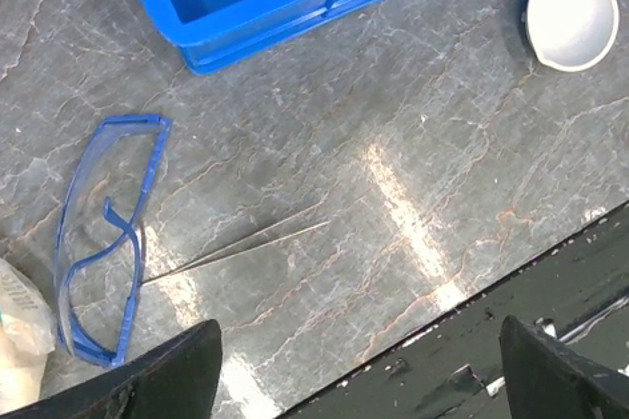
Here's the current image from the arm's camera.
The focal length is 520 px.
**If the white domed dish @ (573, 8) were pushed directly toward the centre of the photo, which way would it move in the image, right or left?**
left

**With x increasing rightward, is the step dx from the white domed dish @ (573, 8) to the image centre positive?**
no

